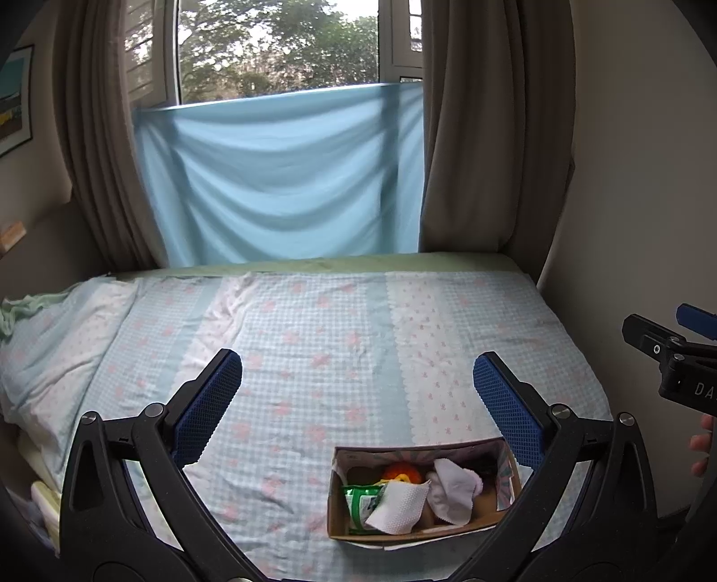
Q1. Compare the spot at pixel (567,344) with the spot at pixel (572,262): which one is closer to the camera?
A1. the spot at pixel (567,344)

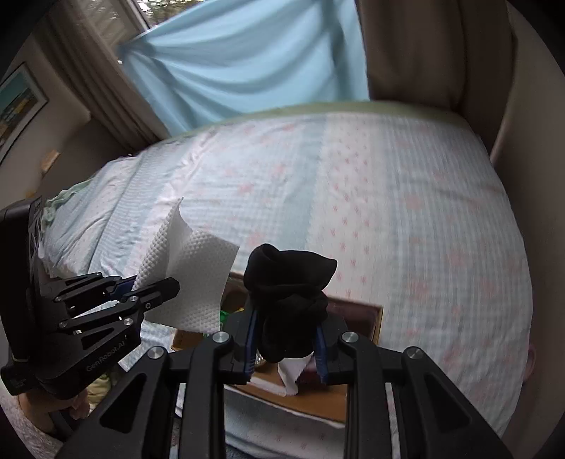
Q2. Compare the spot at pixel (177,132) with the spot at pixel (283,376): which one is closer to the camera?
A2. the spot at pixel (283,376)

